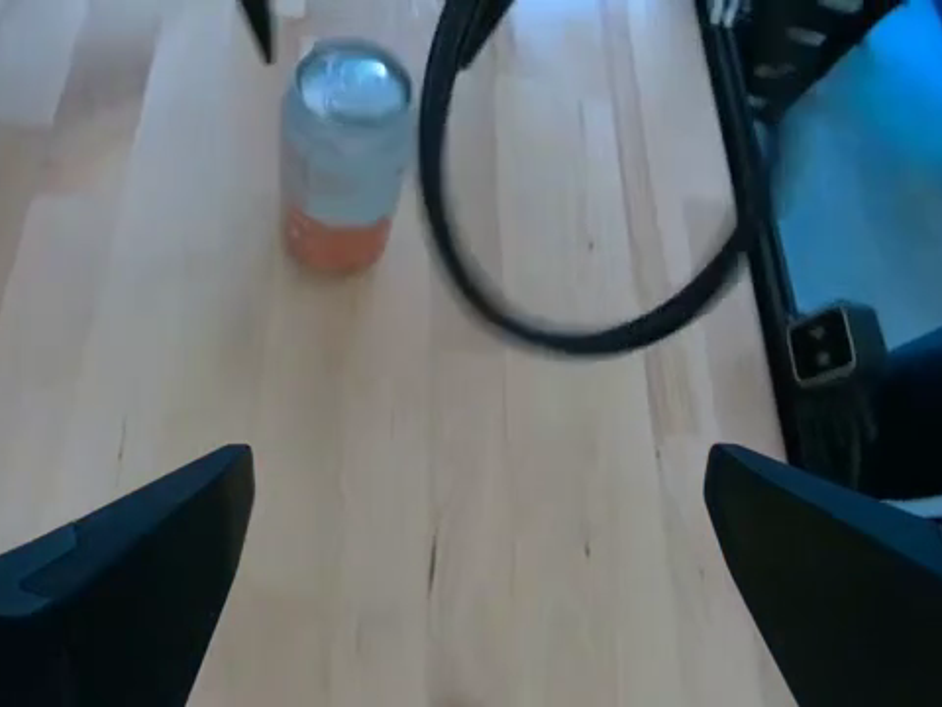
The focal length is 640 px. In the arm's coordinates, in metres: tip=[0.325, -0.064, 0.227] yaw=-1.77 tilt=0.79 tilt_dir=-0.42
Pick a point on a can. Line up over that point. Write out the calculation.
Can: pixel (350, 97)
Where the gripper would land: (337, 581)
Offset right in the image ≈ -0.015 m (measured parallel to the ground, though from here the point appears right of the landing spot)
Offset up in the image ≈ 0.196 m
Image right, in the arm's axes = (cos(yaw), sin(yaw)) = (cos(-1.77), sin(-1.77)) = (-0.198, -0.980)
Image up, in the arm's axes = (-sin(yaw), cos(yaw)) = (0.980, -0.198)
Move = offset right × image right + offset up × image up = -0.015 × (-0.198, -0.980) + 0.196 × (0.980, -0.198) = (0.195, -0.024) m
Goal = tip + move = (0.325, -0.064) + (0.195, -0.024) = (0.520, -0.088) m
Distance to move = √(0.195² + (-0.024)²) = 0.196 m
Lined up before moving (within 0.02 m)? 0.196 ≥ 0.02, so no
